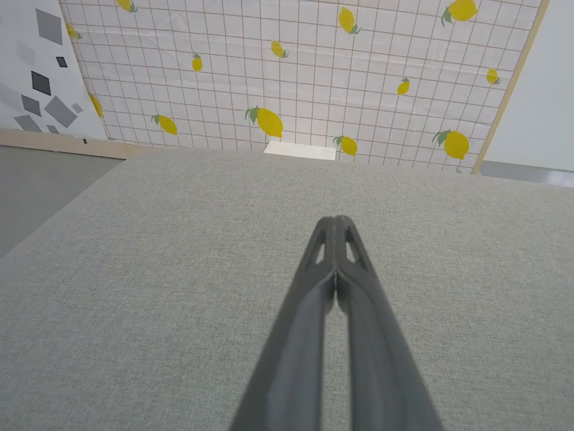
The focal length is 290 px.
Operator: Where along the depth axis is point (240, 335), counting from the camera? Round it.
Robot: 9 inches from the camera.
Operator: what is distance of point (445, 39) to the camera
Round it.
Robot: Somewhere near 27 inches.
Operator: From where this photo was taken, how far away is point (535, 228)? Round it.
Robot: 12 inches or so.
